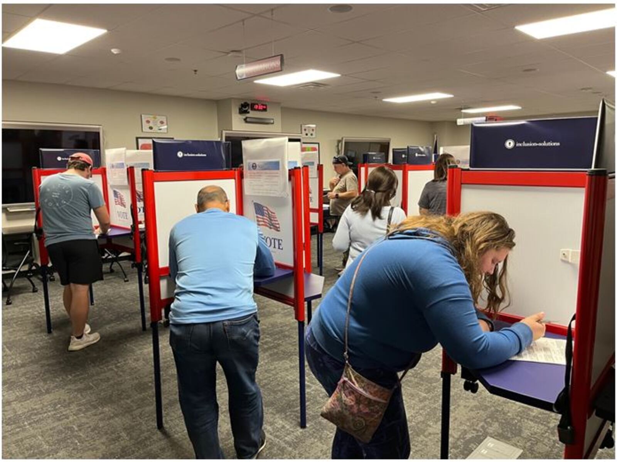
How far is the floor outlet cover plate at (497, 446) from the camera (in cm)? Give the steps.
Opposite edges: (471, 452), (522, 452)
True size ≈ 23.0 cm
Apparent size = 522 − 471 = 51 px
Focal length ≈ 470 px
Distance = focal length × true size ÷ apparent size = 470 × 23.0 ÷ 51 = 212.0 cm
